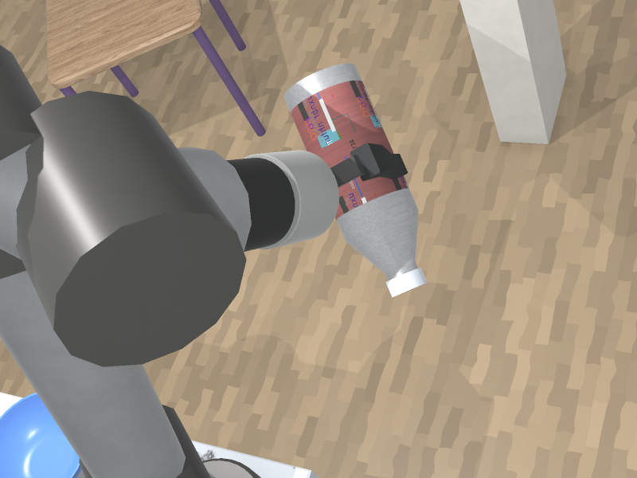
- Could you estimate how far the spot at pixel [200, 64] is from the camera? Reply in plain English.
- Maybe 111.2 in.
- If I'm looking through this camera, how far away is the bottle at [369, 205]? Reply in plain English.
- It's about 26.6 in away.
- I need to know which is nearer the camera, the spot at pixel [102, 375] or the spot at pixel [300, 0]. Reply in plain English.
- Pretty sure it's the spot at pixel [102, 375].
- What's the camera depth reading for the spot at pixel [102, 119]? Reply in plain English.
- Approximately 18.4 in.
